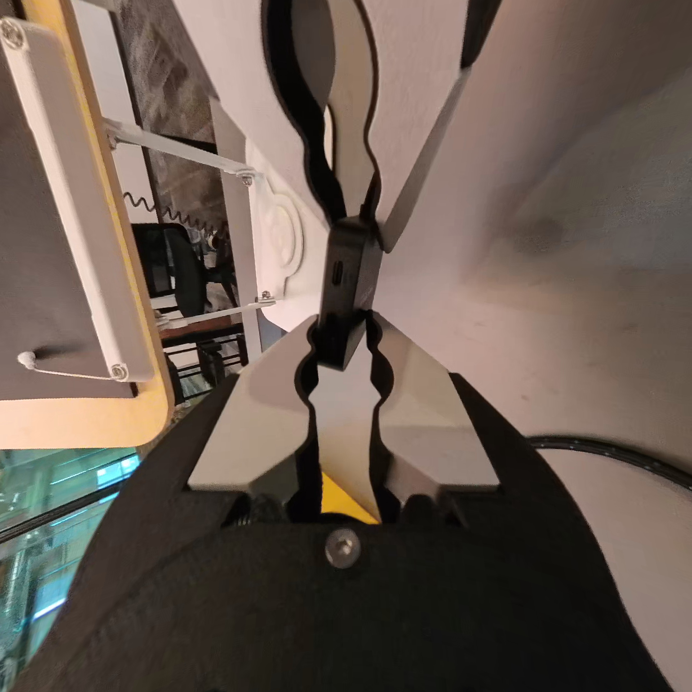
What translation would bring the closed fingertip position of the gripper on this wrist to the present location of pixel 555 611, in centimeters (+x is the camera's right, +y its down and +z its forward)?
(3.0, 5.4, -10.9)

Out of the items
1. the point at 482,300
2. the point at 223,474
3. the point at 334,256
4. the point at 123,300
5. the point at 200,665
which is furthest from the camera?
the point at 123,300

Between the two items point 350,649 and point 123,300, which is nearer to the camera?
point 350,649

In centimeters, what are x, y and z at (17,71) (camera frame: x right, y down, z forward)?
(-17.6, -14.7, 15.6)

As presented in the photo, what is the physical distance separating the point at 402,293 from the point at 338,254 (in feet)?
0.430

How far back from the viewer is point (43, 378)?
234mm

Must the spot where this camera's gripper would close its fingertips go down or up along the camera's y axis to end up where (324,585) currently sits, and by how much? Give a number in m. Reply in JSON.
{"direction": "down", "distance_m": 0.052}

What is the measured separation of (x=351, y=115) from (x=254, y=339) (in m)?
0.341

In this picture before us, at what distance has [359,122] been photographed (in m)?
0.213

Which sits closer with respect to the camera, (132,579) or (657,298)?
(132,579)

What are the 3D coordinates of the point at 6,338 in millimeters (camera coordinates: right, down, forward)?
(-264, -6, 226)

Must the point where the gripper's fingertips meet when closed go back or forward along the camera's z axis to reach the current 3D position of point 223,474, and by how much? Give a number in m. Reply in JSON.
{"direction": "back", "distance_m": 0.087}

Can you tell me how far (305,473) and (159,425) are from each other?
0.225 m

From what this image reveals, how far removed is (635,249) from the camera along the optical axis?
0.402 feet

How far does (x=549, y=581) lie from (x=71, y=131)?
0.285m

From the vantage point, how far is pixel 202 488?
62 mm

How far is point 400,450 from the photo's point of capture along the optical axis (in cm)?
7.0

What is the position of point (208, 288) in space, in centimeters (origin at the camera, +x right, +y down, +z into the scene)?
(-138.7, -58.0, 292.8)

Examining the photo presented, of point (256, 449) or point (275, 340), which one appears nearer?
point (256, 449)

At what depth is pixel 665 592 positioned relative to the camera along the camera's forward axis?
5.62 inches

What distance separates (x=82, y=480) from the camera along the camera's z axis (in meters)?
4.206

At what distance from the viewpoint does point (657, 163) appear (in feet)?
0.368

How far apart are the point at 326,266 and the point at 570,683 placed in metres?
0.103

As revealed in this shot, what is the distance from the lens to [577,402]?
15.2 cm

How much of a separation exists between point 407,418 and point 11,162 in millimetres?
290

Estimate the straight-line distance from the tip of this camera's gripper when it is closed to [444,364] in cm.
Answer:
9.5

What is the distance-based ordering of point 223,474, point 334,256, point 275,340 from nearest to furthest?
point 223,474 < point 334,256 < point 275,340
